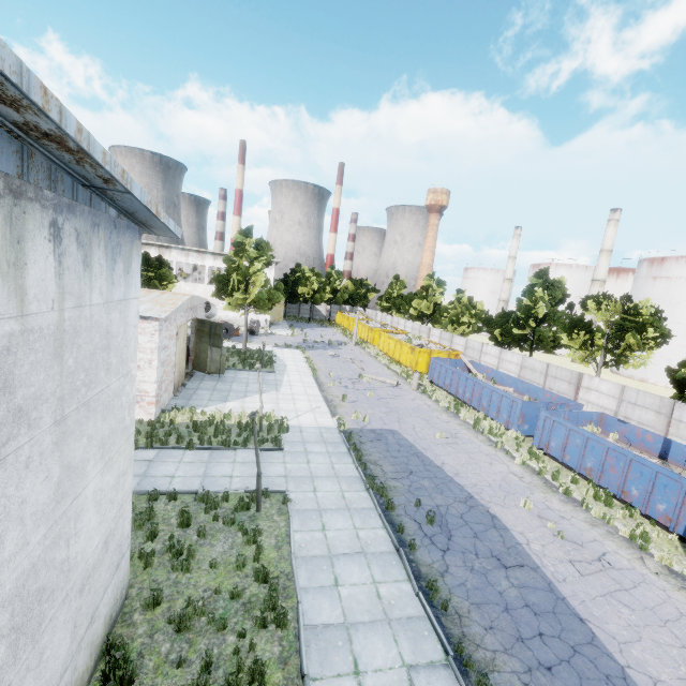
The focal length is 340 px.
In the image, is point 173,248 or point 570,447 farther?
point 173,248

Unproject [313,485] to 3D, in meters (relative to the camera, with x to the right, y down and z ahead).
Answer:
(-1.11, 5.34, 12.91)

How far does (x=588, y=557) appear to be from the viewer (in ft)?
35.4

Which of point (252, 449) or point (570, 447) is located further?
point (570, 447)

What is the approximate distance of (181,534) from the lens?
9.68 metres

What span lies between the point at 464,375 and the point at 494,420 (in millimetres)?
4584

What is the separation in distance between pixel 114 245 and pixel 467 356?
36.8 m

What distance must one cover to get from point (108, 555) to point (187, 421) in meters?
11.0

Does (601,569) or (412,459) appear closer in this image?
(601,569)

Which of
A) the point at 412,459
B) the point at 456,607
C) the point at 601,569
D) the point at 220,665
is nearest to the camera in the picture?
the point at 220,665

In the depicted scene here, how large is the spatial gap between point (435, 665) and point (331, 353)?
30.5 m

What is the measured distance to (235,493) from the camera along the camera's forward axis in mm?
11797

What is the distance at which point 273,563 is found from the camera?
9117 mm

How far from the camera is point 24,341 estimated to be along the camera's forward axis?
3.52 m

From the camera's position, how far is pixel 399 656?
718cm

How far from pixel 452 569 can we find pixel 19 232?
11657mm

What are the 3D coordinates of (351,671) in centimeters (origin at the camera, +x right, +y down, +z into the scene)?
(16, 649, 678)

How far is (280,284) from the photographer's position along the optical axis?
3244 centimetres

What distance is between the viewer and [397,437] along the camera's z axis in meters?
18.2

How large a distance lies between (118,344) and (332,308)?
2743 inches

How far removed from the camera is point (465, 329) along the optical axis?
139 ft

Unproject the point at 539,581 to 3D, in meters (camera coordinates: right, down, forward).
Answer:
(5.56, 6.74, 9.70)

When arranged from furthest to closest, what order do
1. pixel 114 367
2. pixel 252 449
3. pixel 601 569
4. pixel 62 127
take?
1. pixel 252 449
2. pixel 601 569
3. pixel 114 367
4. pixel 62 127
